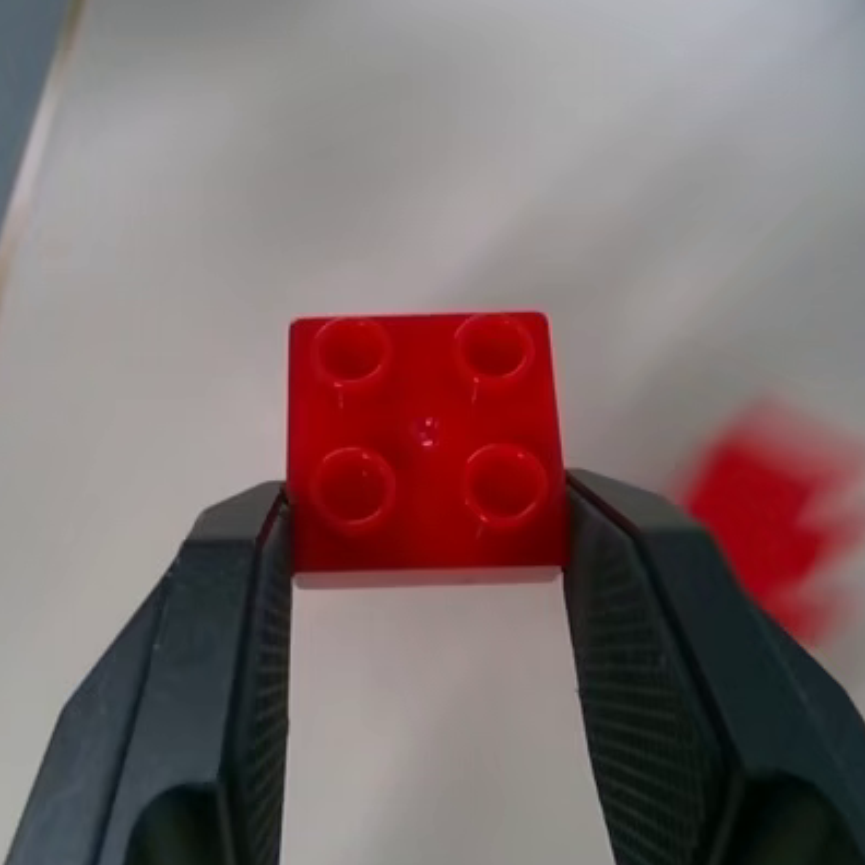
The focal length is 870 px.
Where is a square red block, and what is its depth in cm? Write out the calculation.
Location: (427, 442)
Edge pixels: (286, 452), (561, 444)
Size in the image = sqrt((561 - 286)^2 + (452 - 444)^2) = 275 px
True size: about 3.0 cm
Distance from the camera = focal length * true size / size in the image = 870 * 3.0 / 275 = 9.5 cm
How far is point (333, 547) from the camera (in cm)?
9.1
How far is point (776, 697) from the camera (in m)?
0.061
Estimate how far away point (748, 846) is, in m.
0.059
